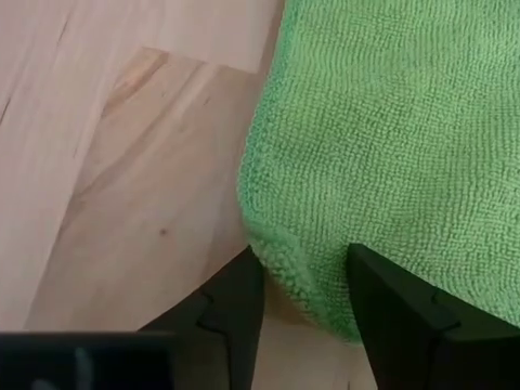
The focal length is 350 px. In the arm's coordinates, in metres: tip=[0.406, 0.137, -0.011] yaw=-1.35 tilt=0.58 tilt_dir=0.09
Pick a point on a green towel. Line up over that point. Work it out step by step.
Green towel: pixel (436, 153)
Where the gripper would land: (312, 256)
Error right in the picture: about 0.044 m
Error up in the picture: about 0.035 m
Picture right, in the arm's axes = (cos(yaw), sin(yaw)) = (cos(-1.35), sin(-1.35)) = (0.219, -0.976)
Picture up, in the arm's axes = (-sin(yaw), cos(yaw)) = (0.976, 0.219)
Move = error right * picture right + error up * picture up = 0.044 * (0.219, -0.976) + 0.035 * (0.976, 0.219) = (0.044, -0.035) m
New position = tip + move = (0.406, 0.137) + (0.044, -0.035) = (0.450, 0.102) m
Distance to move = sqrt(0.044^2 + (-0.035)^2) = 0.056 m
Lined up to begin with (within 0.02 m)? 0.056 >= 0.02, so no
